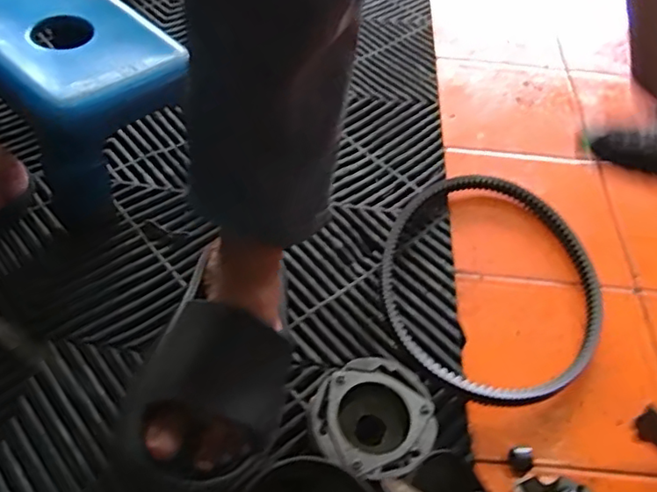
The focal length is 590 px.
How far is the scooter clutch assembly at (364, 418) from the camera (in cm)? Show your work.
Edges: (307, 420), (437, 420)
True span ≈ 11.0 cm
Apparent span = 437 - 307 = 130 px
Distance from the camera = focal length * true span / apparent span = 590 * 11.0 / 130 = 49.9 cm
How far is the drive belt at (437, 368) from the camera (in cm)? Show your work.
Edges: (493, 176), (495, 405)
True span ≈ 23.8 cm
Apparent span = sqrt((495 - 493)^2 + (405 - 176)^2) = 229 px
Distance from the camera = focal length * true span / apparent span = 590 * 23.8 / 229 = 61.3 cm
